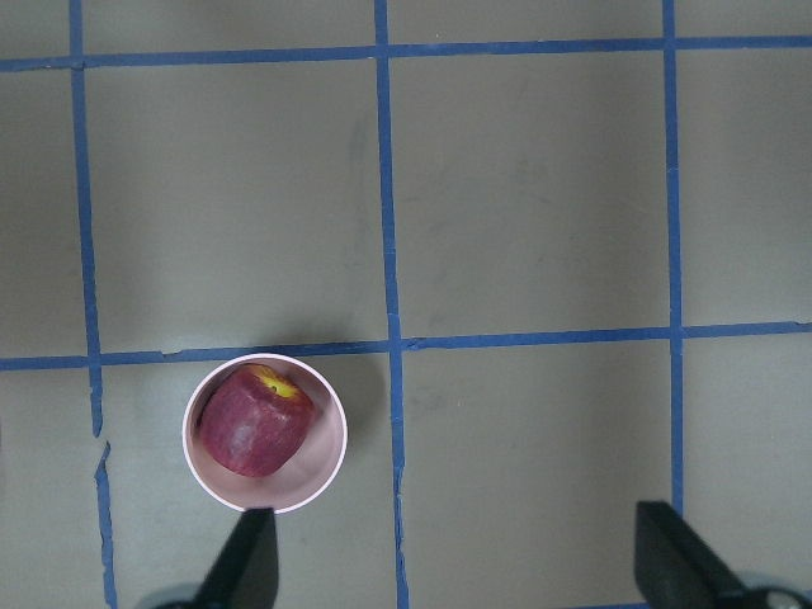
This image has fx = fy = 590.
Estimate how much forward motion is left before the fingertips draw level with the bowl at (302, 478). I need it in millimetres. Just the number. 304
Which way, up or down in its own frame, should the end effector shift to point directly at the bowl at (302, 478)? down
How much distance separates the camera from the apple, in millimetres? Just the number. 438
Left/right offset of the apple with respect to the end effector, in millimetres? 126 to the left
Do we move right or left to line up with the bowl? left
